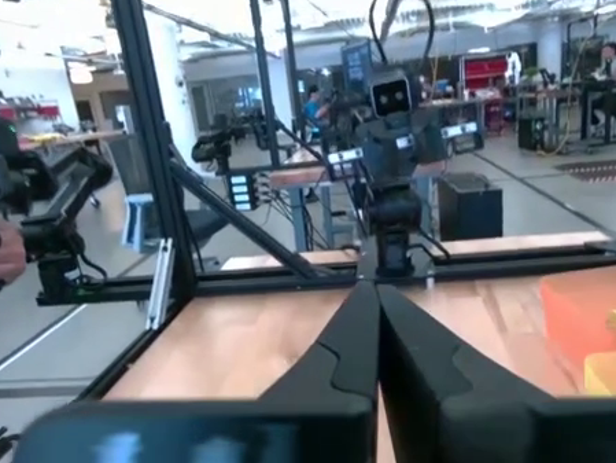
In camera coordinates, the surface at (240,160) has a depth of 97.2 inches.
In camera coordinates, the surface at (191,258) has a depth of 30.6 inches.
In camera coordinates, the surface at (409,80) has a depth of 20.1 inches.
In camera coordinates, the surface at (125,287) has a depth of 31.9 inches.
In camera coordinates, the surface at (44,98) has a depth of 169.5 inches.
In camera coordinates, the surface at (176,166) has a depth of 28.5 inches.
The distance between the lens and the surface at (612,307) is 20.2 inches.
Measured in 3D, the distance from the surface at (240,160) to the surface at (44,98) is 114.5 inches.
